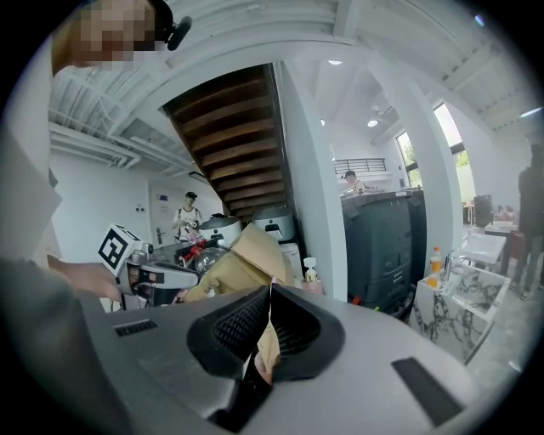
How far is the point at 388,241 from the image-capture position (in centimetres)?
69.9

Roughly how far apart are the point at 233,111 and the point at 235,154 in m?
0.553

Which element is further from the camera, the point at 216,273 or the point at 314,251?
the point at 314,251

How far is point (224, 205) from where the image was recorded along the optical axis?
246.8 centimetres

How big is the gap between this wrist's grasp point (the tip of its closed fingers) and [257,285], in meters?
0.475

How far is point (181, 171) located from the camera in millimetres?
2241

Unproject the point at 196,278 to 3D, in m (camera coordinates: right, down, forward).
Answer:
(-0.140, 0.107, 0.203)

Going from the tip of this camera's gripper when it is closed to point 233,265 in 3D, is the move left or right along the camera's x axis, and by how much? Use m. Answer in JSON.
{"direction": "left", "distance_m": 0.159}

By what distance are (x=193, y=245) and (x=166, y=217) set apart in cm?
205.1

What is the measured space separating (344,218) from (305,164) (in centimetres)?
53.9

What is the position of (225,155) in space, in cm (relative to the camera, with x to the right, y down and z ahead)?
(-66.1, -89.3, 162.1)

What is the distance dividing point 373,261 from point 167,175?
3.453 meters

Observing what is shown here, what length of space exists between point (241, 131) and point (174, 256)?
151.8 centimetres

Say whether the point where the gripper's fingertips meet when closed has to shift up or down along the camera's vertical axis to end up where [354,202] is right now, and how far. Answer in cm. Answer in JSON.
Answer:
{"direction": "up", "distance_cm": 17.0}

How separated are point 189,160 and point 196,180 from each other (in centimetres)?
92.7

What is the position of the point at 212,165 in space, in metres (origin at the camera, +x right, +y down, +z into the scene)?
(-0.899, -0.806, 1.704)

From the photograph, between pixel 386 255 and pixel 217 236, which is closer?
pixel 386 255

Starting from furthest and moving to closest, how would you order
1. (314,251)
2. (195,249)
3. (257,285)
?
(314,251) > (195,249) > (257,285)

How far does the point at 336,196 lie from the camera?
2.258ft

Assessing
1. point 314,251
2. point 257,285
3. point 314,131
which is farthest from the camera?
point 314,251

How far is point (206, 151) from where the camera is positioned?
1.558m

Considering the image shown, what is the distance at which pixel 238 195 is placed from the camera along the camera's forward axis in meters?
2.278

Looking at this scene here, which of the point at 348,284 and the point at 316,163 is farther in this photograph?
the point at 348,284

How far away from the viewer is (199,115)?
46.42 inches

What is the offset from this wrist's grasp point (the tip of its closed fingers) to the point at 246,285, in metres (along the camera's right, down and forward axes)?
(-0.112, 0.240, 0.418)

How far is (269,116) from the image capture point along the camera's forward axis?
4.360 feet

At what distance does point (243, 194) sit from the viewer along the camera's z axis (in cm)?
226.6
